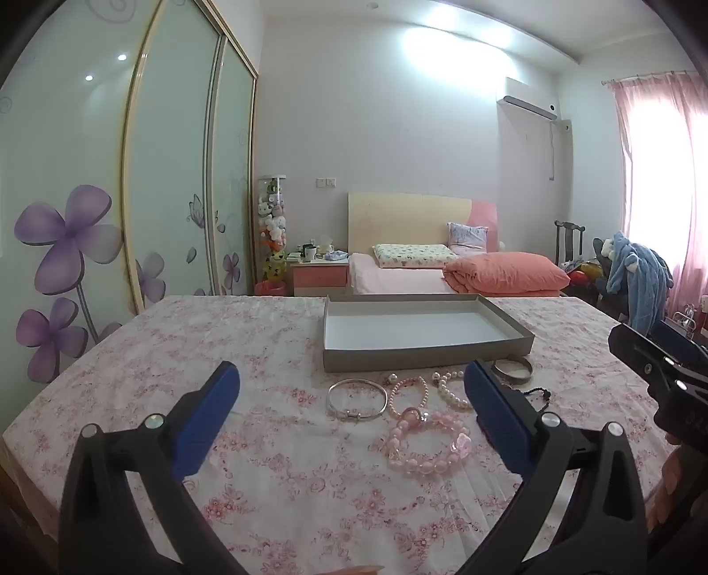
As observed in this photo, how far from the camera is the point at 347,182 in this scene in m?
2.313

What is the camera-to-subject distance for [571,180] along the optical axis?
2285 millimetres

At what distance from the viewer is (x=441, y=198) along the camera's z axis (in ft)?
7.683

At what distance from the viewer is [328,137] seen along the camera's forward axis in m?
2.177

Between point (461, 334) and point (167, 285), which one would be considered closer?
point (461, 334)

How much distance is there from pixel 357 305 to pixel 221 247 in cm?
149.8

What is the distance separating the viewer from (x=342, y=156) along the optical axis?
7.343 ft

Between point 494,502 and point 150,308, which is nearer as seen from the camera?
point 494,502

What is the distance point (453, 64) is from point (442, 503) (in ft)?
10.596

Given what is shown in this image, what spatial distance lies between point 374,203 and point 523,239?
1.729 m

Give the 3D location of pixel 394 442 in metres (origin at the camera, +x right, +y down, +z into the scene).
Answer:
(0.039, 0.145, 0.225)

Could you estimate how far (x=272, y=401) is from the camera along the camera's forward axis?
0.282 meters

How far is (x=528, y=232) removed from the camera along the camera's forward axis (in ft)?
8.340

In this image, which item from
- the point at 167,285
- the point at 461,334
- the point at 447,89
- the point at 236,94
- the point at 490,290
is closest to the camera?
the point at 461,334

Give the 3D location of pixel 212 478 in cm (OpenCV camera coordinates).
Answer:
(-12.3, 16.5, 17.0)

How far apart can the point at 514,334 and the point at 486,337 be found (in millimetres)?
52

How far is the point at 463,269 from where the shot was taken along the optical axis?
1.498 meters
